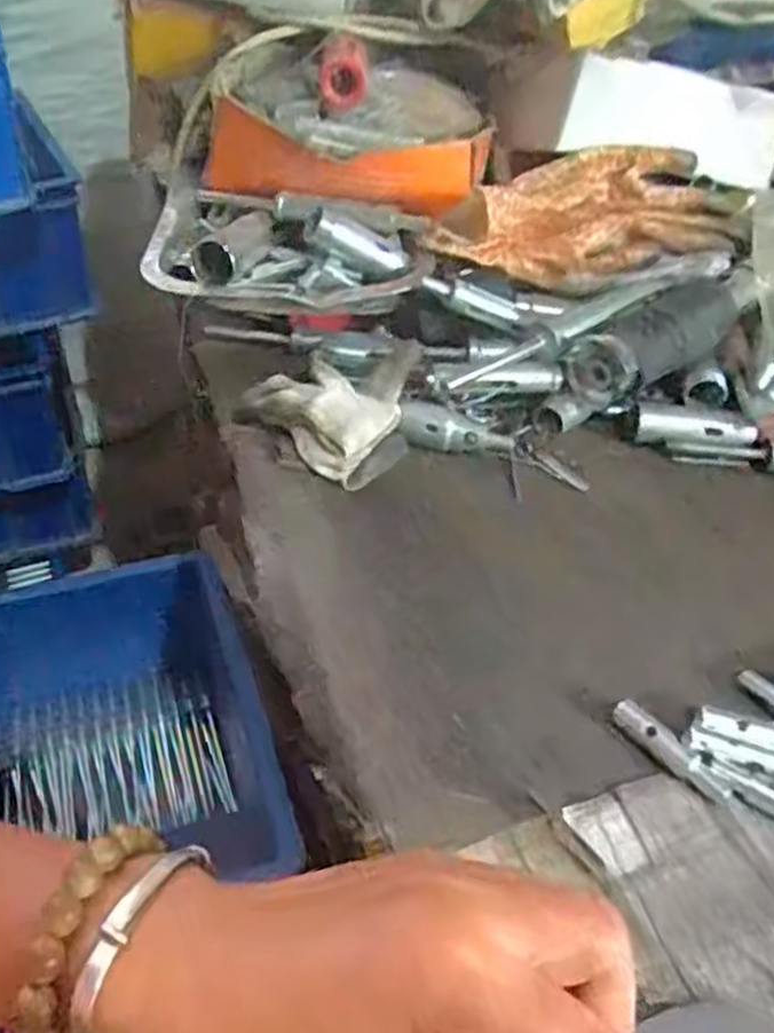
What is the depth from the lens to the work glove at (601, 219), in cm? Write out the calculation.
Opposite edges: (421, 243), (694, 160)
Physical size across the view ≈ 18.1 cm
Size in pixels = √((694 - 421)² + (243 - 160)²) = 285 px
Focal length ≈ 860 px
Distance from the camera = focal length · physical size / size in pixels = 860 · 18.1 / 285 = 54.6 cm
